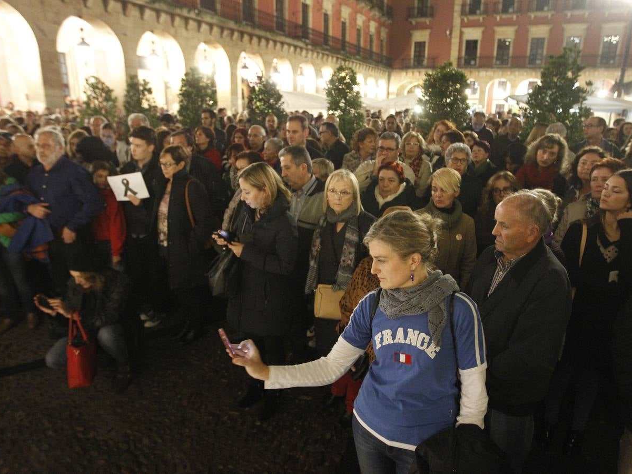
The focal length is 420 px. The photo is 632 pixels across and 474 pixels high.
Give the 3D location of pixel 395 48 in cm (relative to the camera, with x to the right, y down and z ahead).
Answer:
(757, -1785, 3930)

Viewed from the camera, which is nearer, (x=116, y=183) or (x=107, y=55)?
(x=116, y=183)

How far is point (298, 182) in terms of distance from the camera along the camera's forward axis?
378 centimetres

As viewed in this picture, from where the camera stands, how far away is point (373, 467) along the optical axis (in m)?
1.78

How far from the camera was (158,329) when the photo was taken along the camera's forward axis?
4517mm

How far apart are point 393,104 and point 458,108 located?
9.52 meters

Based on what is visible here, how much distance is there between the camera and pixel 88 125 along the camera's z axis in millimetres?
8349

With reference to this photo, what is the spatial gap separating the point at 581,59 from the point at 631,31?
2445cm

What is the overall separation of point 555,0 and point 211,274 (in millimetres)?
40575

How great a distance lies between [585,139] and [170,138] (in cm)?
572

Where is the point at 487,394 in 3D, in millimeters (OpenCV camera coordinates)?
(870, 794, 2081)

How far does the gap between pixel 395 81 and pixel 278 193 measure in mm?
40274

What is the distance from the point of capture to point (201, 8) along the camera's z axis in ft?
61.2

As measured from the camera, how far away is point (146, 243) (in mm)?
4450

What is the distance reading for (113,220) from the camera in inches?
169

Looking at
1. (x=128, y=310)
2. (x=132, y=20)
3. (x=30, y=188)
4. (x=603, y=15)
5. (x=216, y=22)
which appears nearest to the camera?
(x=128, y=310)

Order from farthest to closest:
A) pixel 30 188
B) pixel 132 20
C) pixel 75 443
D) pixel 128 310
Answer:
pixel 132 20, pixel 30 188, pixel 128 310, pixel 75 443

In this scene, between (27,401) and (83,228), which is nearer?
(27,401)

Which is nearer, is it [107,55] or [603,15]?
[107,55]

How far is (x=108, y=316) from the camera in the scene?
3.53m

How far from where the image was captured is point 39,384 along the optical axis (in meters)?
3.58

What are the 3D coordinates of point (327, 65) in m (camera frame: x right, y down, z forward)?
(0.81, -11.99, 29.26)

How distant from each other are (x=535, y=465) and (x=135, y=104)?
34.9 feet
